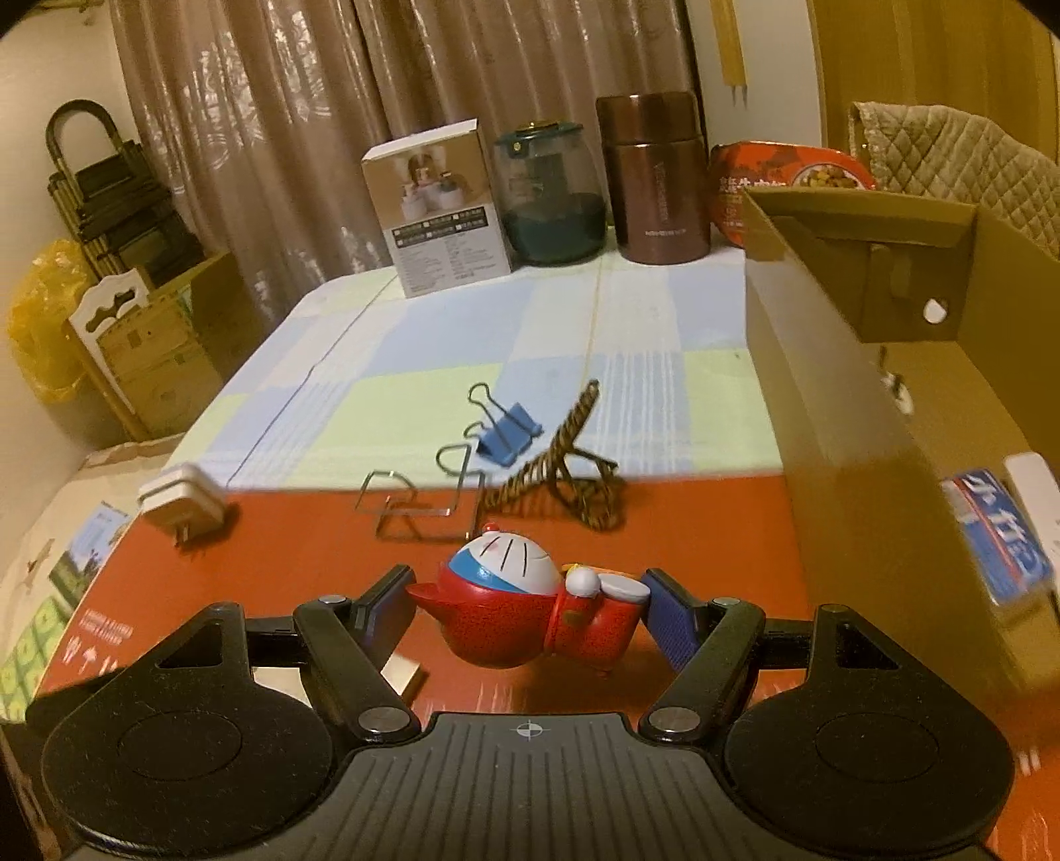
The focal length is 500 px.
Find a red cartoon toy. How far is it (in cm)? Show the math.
Location: (502, 602)
Edge pixels: (438, 578), (625, 648)
Size in pixels = sqrt((625 - 438)^2 + (648 - 578)^2) = 200 px
True size: about 5.4 cm
Depth = focal length * true size / size in pixels = 500 * 5.4 / 200 = 13.5 cm
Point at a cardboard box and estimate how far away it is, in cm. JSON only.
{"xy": [428, 181], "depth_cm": 46.7}
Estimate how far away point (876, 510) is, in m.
0.119
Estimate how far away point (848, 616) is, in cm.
7.7
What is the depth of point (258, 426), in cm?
42.8
